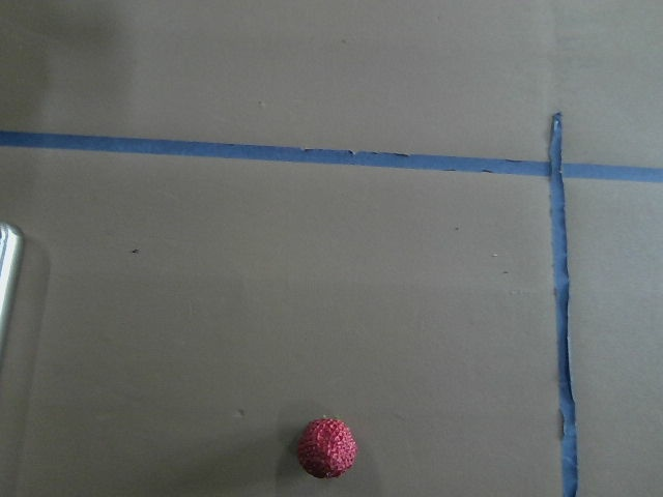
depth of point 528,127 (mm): 318
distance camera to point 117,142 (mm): 299
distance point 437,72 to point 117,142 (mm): 211
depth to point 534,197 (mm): 310
